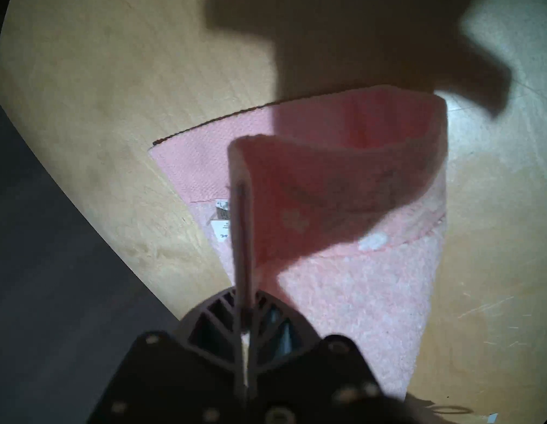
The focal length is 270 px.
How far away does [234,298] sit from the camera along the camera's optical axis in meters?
0.108

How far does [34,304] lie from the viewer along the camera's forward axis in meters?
0.625

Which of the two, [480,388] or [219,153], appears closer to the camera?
[219,153]

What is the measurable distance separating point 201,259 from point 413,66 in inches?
10.24

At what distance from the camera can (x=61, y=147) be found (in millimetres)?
270

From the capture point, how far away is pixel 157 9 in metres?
0.135

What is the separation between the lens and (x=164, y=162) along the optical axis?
0.207 meters

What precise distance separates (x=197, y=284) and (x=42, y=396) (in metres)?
0.797

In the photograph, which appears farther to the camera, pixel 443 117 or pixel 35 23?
pixel 35 23

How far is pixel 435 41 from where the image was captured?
10.2 cm

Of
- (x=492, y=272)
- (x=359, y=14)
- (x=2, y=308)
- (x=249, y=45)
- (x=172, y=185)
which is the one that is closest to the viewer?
(x=359, y=14)

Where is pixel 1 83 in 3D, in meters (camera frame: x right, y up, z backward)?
(-0.344, 0.169, -0.243)

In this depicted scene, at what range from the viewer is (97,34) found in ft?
0.519

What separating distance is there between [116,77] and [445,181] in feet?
0.755

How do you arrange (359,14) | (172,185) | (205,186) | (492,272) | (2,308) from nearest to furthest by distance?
(359,14)
(492,272)
(205,186)
(172,185)
(2,308)

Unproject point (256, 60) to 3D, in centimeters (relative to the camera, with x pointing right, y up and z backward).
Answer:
(-0.8, 8.1, -13.7)

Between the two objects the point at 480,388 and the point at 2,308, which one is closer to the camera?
the point at 480,388

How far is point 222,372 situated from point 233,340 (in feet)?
0.057

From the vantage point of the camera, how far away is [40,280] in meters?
0.652

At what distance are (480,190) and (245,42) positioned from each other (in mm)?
145

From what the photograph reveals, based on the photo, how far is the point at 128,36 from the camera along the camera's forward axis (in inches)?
6.01

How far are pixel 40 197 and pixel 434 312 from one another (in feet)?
3.180

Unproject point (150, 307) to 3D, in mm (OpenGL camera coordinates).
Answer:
(-475, -373, -957)
